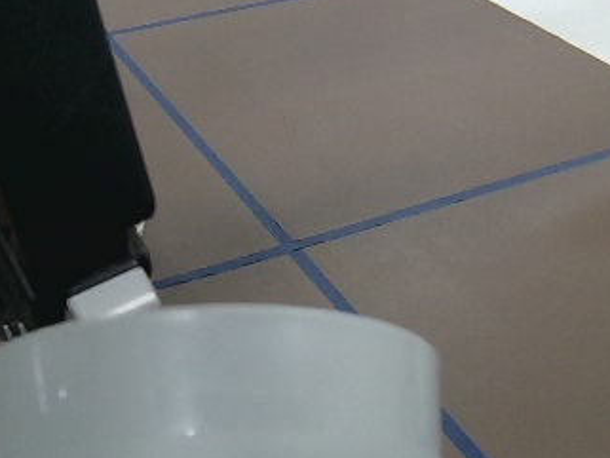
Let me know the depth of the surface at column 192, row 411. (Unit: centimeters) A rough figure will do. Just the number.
13

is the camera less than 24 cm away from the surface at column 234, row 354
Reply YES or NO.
YES

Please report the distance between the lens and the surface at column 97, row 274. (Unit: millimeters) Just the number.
203

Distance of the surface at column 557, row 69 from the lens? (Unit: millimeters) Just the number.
852

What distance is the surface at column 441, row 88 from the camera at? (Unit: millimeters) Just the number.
814

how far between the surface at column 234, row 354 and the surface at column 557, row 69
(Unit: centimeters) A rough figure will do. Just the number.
77

